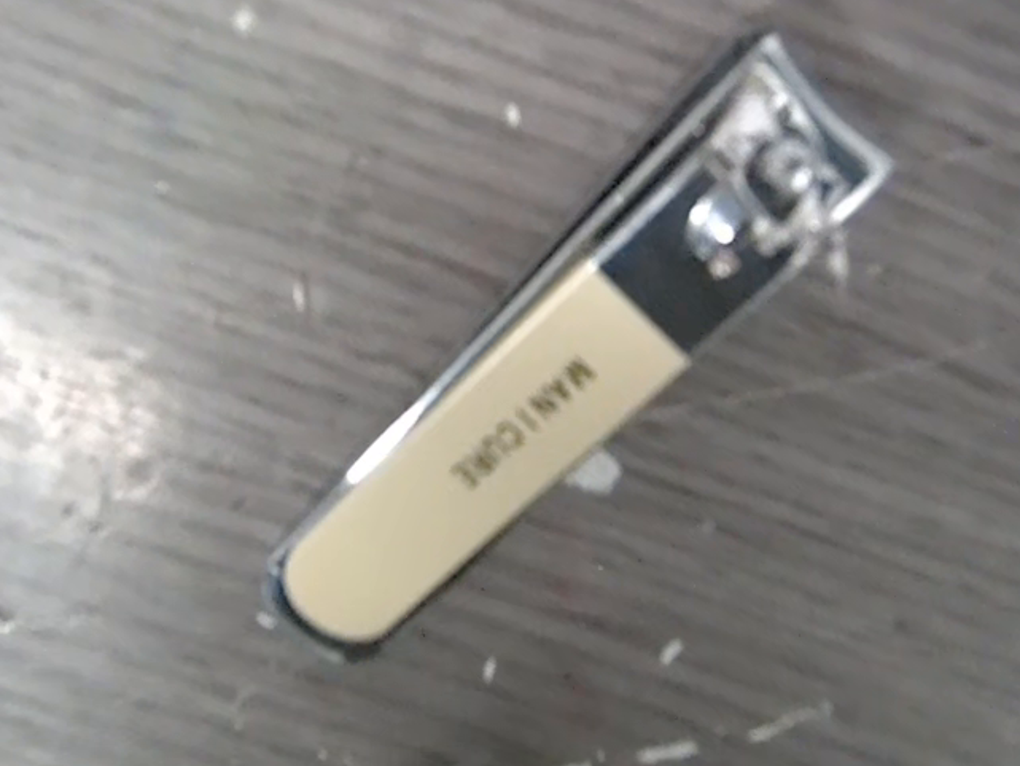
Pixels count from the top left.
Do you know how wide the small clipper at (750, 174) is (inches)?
Somewhere near 0.5 inches.
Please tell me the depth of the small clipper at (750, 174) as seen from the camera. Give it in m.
It's 0.074 meters away.
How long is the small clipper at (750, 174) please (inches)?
Around 2.1 inches, longest side.
